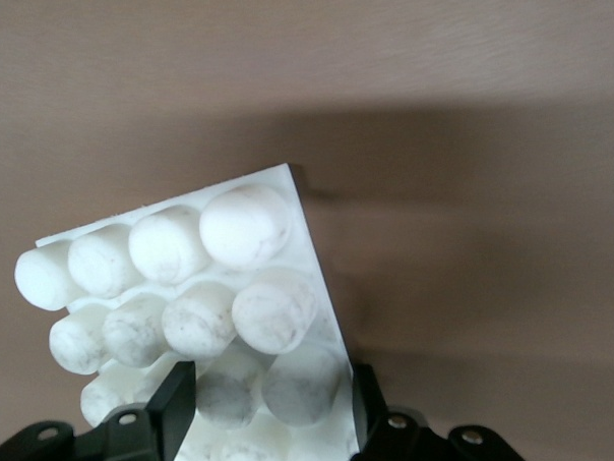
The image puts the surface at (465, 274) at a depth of 13 cm.
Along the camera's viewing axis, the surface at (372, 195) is 13 cm out.
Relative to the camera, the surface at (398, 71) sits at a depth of 12 cm.
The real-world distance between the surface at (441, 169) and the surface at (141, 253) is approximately 11 cm.
